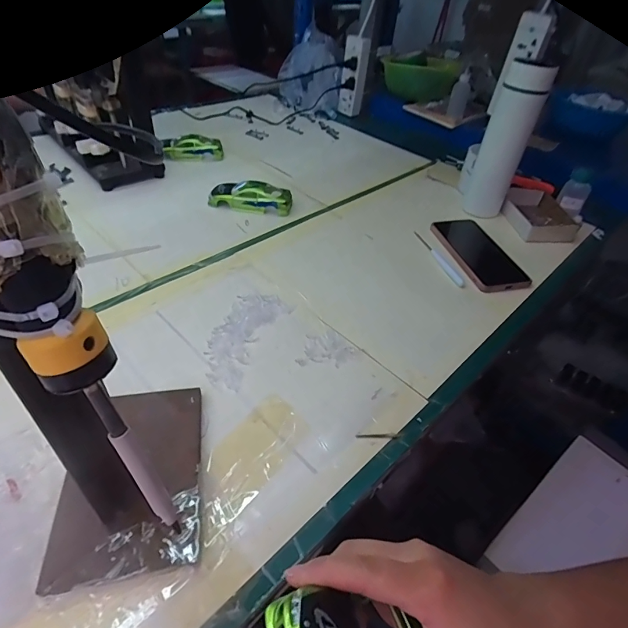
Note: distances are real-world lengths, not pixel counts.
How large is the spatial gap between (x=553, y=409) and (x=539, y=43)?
795mm

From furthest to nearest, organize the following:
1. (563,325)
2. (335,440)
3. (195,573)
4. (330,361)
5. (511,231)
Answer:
(563,325) → (511,231) → (330,361) → (335,440) → (195,573)

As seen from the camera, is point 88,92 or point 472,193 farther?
point 472,193

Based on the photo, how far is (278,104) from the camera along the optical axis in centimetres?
101.5

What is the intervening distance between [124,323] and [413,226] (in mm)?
437

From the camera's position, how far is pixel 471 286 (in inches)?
21.46

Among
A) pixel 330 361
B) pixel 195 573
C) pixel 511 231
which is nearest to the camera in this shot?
pixel 195 573

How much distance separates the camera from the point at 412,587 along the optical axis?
0.203m

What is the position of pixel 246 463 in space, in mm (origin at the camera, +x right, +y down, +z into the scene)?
(-57, 126, 346)

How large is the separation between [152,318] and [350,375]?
23.1 centimetres

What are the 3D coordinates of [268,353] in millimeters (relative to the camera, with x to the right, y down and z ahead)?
(-48, 42, 436)

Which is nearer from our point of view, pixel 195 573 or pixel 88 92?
pixel 195 573

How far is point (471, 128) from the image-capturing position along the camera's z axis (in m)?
0.812

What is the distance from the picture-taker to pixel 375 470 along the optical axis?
351mm

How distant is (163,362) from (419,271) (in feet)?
1.143

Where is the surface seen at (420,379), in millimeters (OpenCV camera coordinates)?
(110, 68, 425)

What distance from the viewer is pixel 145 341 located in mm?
437

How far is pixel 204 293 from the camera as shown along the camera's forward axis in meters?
0.493

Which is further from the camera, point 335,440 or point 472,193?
point 472,193

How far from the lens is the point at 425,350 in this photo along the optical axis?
0.471m

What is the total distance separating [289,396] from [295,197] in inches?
15.20

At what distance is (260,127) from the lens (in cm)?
89.0

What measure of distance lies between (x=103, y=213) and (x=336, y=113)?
0.624m
